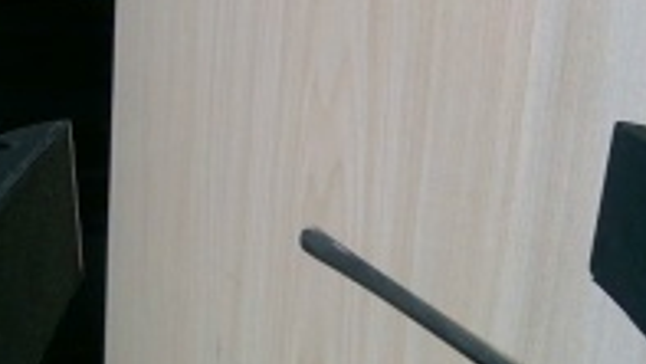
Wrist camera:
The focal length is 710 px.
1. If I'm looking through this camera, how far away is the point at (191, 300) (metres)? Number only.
0.422
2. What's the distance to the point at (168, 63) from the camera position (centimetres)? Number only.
44.5
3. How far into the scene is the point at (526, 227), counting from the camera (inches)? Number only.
7.5
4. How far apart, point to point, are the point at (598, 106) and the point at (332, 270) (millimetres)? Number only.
135
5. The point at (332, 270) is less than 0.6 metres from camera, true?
yes
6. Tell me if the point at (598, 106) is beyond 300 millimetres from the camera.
no
